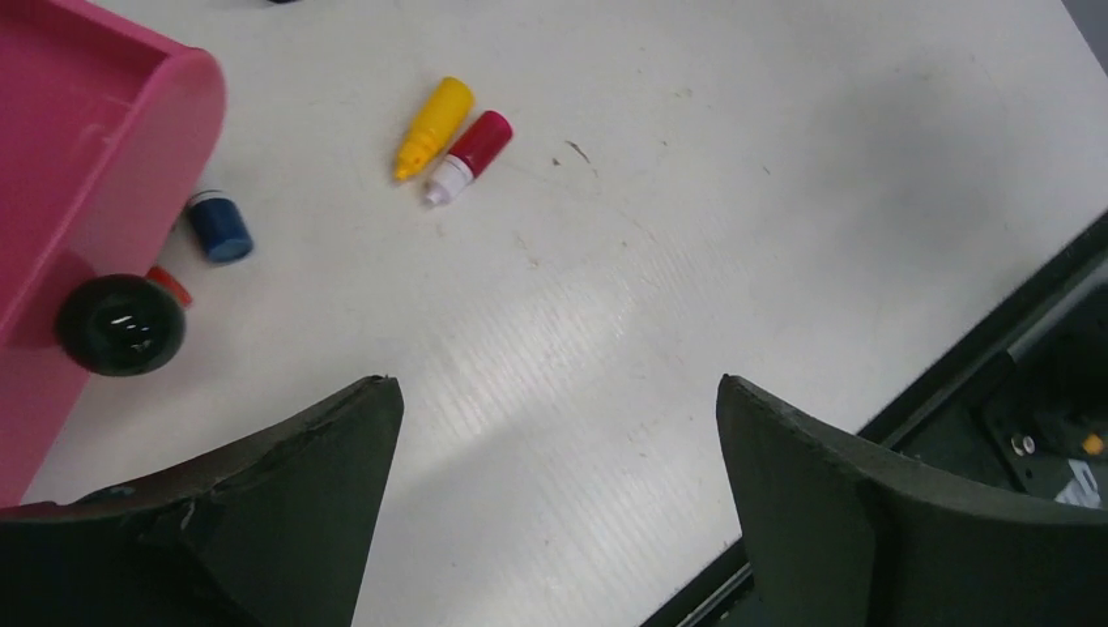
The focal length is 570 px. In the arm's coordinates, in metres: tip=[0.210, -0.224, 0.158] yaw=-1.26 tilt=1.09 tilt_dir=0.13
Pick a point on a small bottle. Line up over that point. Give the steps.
Small bottle: pixel (486, 137)
Going straight down, the gripper lands at: (464, 404)
Error right in the image: about 0.004 m
Error up in the image: about 0.135 m
Image right, in the arm's axes = (cos(yaw), sin(yaw)) = (cos(-1.26), sin(-1.26)) = (0.306, -0.952)
Image up, in the arm's axes = (-sin(yaw), cos(yaw)) = (0.952, 0.306)
Move = error right * image right + error up * image up = 0.004 * (0.306, -0.952) + 0.135 * (0.952, 0.306) = (0.130, 0.038) m
Goal = tip + move = (0.210, -0.224) + (0.130, 0.038) = (0.340, -0.186) m
Length of the move = sqrt(0.130^2 + 0.038^2) = 0.135 m
Lined up before the move (within 0.02 m)? 0.135 >= 0.02, so no
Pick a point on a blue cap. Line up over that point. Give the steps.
Blue cap: pixel (213, 214)
Going straight down, the gripper lands at: (464, 404)
Error right in the image: about -0.116 m
Error up in the image: about 0.079 m
Image right, in the arm's axes = (cos(yaw), sin(yaw)) = (cos(-1.26), sin(-1.26)) = (0.306, -0.952)
Image up, in the arm's axes = (-sin(yaw), cos(yaw)) = (0.952, 0.306)
Move = error right * image right + error up * image up = -0.116 * (0.306, -0.952) + 0.079 * (0.952, 0.306) = (0.040, 0.135) m
Goal = tip + move = (0.210, -0.224) + (0.040, 0.135) = (0.250, -0.089) m
Length of the move = sqrt(0.040^2 + 0.135^2) = 0.141 m
Lined up before the move (within 0.02 m)? 0.141 >= 0.02, so no
